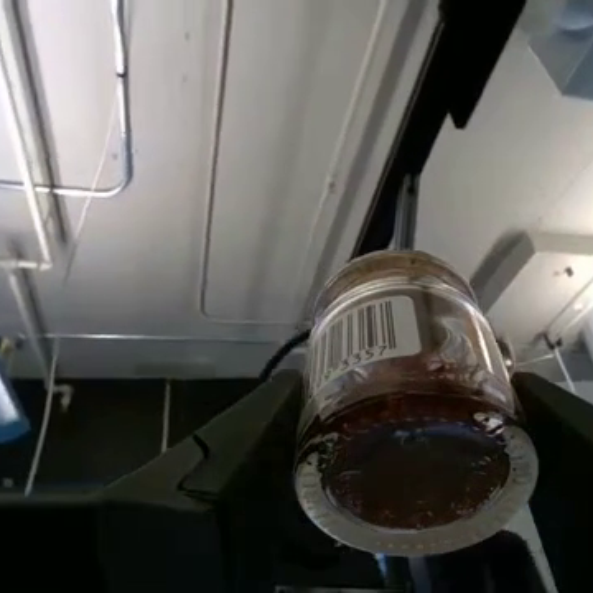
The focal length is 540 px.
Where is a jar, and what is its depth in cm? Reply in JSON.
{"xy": [414, 450], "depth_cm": 8.5}
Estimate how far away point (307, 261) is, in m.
2.745
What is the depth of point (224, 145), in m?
2.118
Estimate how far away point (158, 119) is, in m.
1.985
